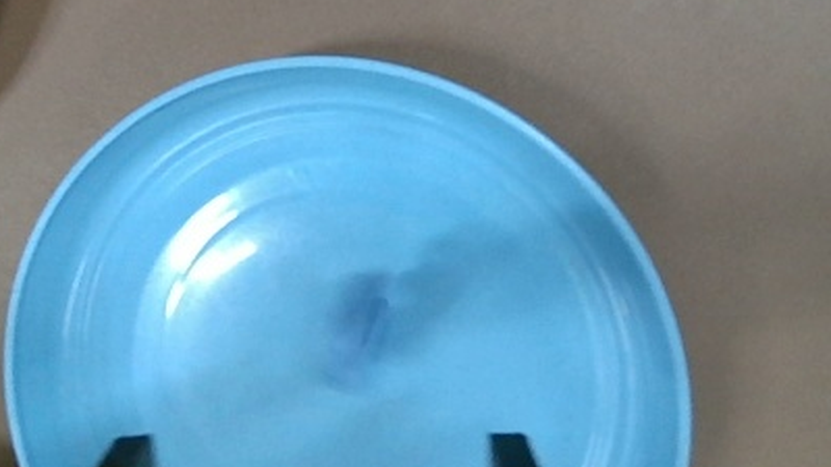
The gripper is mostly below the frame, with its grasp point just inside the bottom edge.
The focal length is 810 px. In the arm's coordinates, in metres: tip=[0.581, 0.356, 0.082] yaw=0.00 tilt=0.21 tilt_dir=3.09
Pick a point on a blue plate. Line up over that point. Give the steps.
Blue plate: pixel (320, 275)
Going straight down, the gripper lands at: (383, 355)
Offset right in the image ≈ -0.018 m
Offset up in the image ≈ 0.023 m
Image right, in the arm's axes = (cos(yaw), sin(yaw)) = (cos(0.00), sin(0.00)) = (1.000, 0.000)
Image up, in the arm's axes = (-sin(yaw), cos(yaw)) = (0.000, 1.000)
Move = offset right × image right + offset up × image up = -0.018 × (1.000, 0.000) + 0.023 × (0.000, 1.000) = (-0.018, 0.023) m
New position = tip + move = (0.581, 0.356) + (-0.018, 0.023) = (0.563, 0.379) m
Length of the move = √((-0.018)² + 0.023²) = 0.029 m
Lined up to begin with (within 0.02 m)? 0.029 ≥ 0.02, so no
